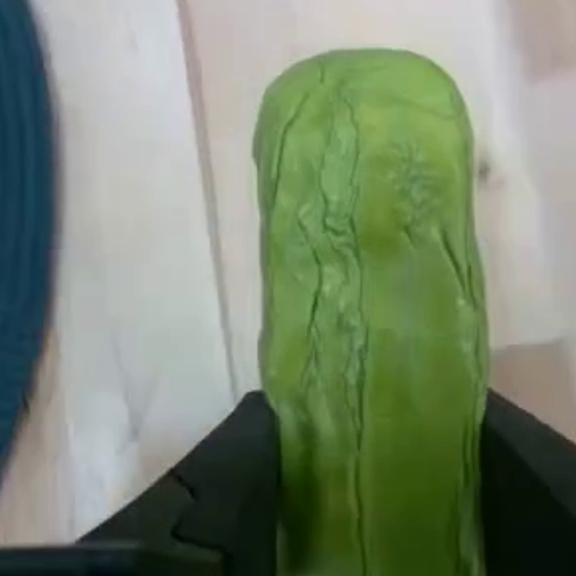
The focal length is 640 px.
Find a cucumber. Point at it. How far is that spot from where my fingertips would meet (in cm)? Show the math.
Where the fingertips would meet: pixel (362, 424), depth ≈ 11.0 cm
Cucumber: pixel (373, 297), depth ≈ 9.0 cm
Forward = object depth - fingertip depth = 9.0 - 11.0 = -2.0 cm
Right of the fingertips ≈ 0.0 cm
Down from the fingertips ≈ -2.1 cm
Total distance = √(forward² + right² + down²) = √((-2.0)² + 0.0² + (-2.1)²) = 2.9 cm
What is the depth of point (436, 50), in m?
0.19
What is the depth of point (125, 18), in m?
0.19
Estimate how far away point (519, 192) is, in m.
0.18
